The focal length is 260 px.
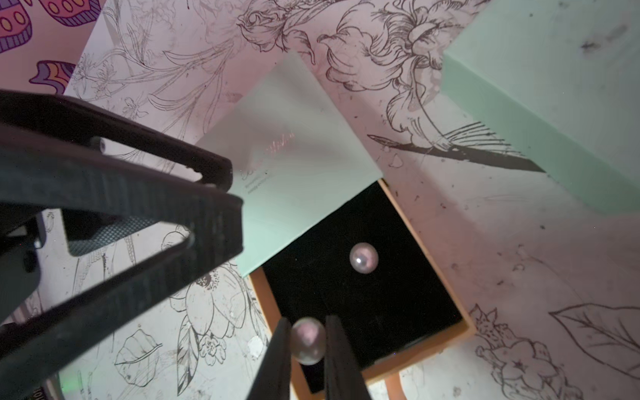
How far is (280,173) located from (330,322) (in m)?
0.07

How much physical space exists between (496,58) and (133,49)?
34.1cm

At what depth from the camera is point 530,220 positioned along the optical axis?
129 millimetres

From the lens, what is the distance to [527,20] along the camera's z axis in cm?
10.7

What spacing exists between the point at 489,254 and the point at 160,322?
238 mm

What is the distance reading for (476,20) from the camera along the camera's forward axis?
114 millimetres

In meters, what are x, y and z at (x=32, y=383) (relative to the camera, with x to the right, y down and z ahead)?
(-0.059, 0.035, 0.051)

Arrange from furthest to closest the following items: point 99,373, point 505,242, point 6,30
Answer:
point 6,30 > point 99,373 > point 505,242

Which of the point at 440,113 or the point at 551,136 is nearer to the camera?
the point at 551,136

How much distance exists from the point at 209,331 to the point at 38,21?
0.47 m

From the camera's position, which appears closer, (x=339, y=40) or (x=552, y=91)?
(x=552, y=91)

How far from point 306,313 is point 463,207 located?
0.10m

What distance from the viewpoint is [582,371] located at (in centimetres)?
11.8

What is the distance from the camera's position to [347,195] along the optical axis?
0.12 metres

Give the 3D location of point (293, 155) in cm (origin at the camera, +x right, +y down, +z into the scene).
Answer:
(-1.5, -2.3, 13.7)

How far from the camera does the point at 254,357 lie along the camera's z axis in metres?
0.17

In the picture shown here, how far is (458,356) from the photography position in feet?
0.44

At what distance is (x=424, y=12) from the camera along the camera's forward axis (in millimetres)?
158

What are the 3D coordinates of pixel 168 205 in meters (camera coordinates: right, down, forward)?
(-0.036, 0.001, 0.059)

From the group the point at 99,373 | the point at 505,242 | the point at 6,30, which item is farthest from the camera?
the point at 6,30

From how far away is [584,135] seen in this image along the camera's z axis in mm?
97

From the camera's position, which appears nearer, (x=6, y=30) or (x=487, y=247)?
(x=487, y=247)

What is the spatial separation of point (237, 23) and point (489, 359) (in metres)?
0.28
